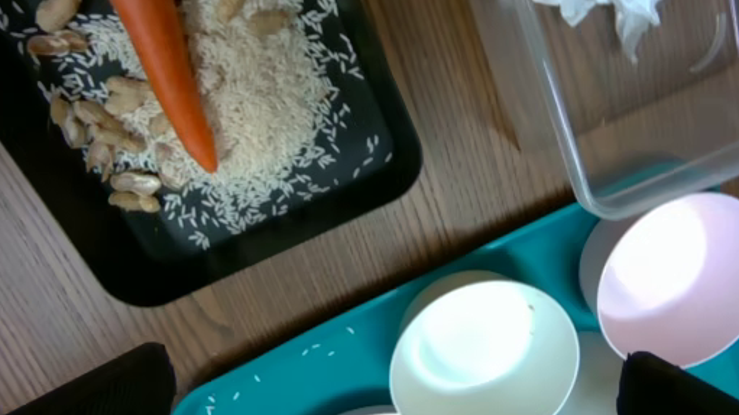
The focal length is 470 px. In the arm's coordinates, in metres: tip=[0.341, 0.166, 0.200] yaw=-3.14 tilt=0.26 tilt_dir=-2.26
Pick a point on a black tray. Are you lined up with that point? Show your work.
Black tray: pixel (151, 269)
Spot straight below the gripper: (342, 174)
Gap right in the picture: about -0.116 m
Gap up in the picture: about -0.055 m
Picture right, in the arm's axes = (cos(yaw), sin(yaw)) = (cos(-3.14), sin(-3.14)) = (-1.000, -0.002)
Picture up, in the arm's axes = (-sin(yaw), cos(yaw)) = (0.002, -1.000)
Move = gap right * picture right + gap up * picture up = -0.116 * (-1.000, -0.002) + (-0.055) * (0.002, -1.000) = (0.116, 0.055) m
Goal = tip + move = (0.341, 0.166) + (0.116, 0.055) = (0.457, 0.221) m
Distance to move = sqrt(0.116^2 + 0.055^2) = 0.128 m
Lined up (within 0.02 m)? 0.128 >= 0.02, so no
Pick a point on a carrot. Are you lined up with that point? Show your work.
Carrot: pixel (154, 28)
Spot straight below the gripper: (342, 174)
Gap right in the picture: about -0.093 m
Gap up in the picture: about 0.080 m
Picture right, in the arm's axes = (cos(yaw), sin(yaw)) = (cos(-3.14), sin(-3.14)) = (-1.000, -0.002)
Picture up, in the arm's axes = (-sin(yaw), cos(yaw)) = (0.002, -1.000)
Move = gap right * picture right + gap up * picture up = -0.093 * (-1.000, -0.002) + 0.080 * (0.002, -1.000) = (0.093, -0.080) m
Goal = tip + move = (0.341, 0.166) + (0.093, -0.080) = (0.434, 0.086) m
Distance to move = sqrt(0.093^2 + (-0.080)^2) = 0.123 m
Lined up (within 0.02 m)? 0.123 >= 0.02, so no
